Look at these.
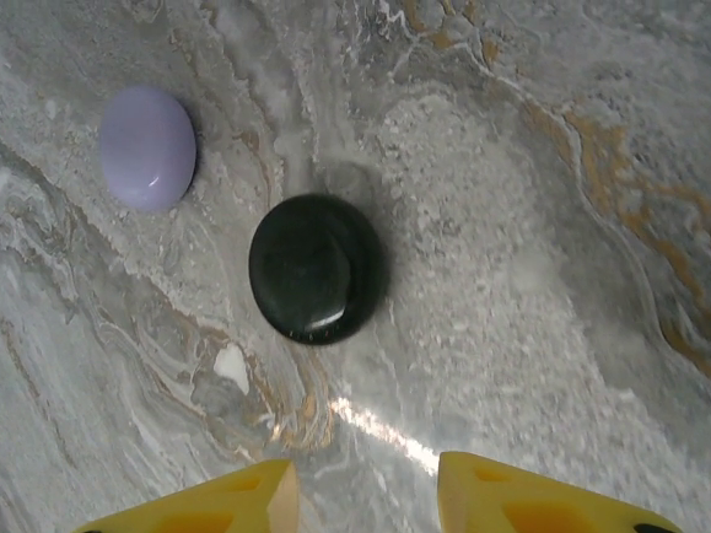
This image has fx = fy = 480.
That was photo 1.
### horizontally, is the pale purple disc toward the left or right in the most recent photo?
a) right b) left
b

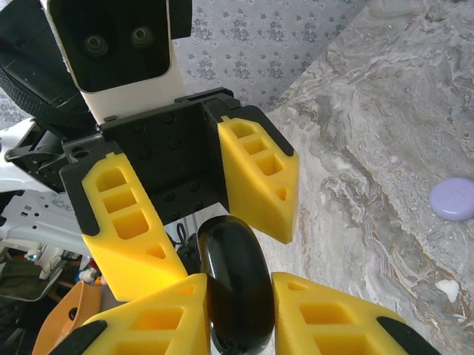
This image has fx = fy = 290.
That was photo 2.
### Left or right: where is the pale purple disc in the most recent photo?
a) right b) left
a

